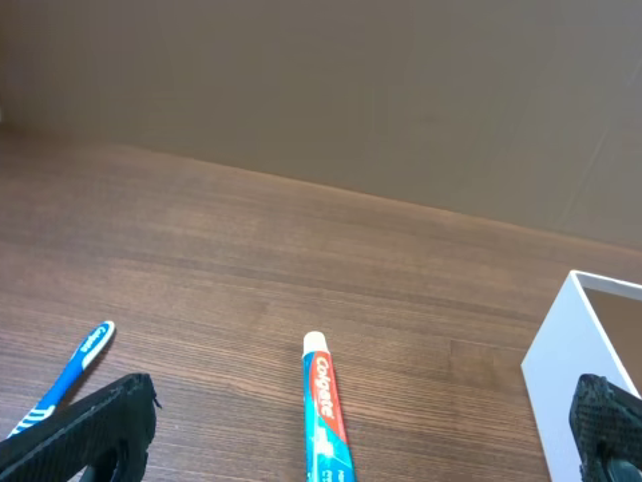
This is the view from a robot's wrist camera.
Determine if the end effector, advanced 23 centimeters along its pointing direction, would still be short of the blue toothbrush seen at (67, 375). Nope.
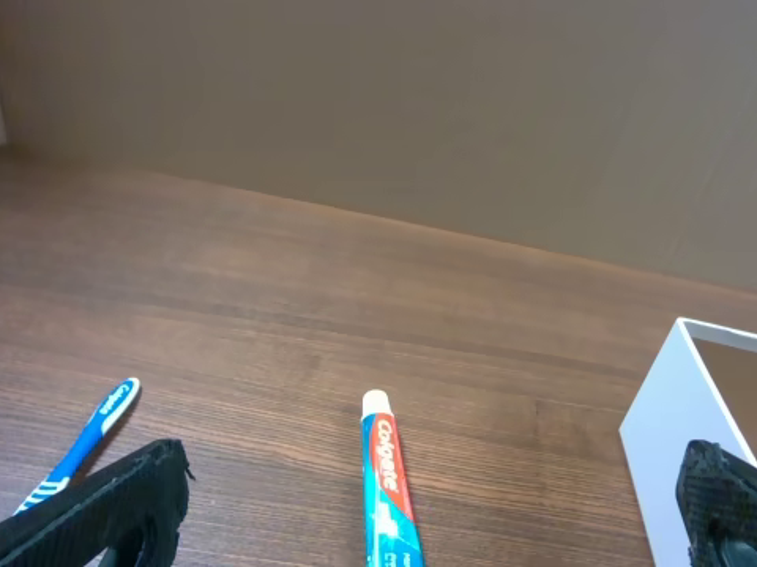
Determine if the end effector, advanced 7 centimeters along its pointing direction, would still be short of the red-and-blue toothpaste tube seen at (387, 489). Yep.
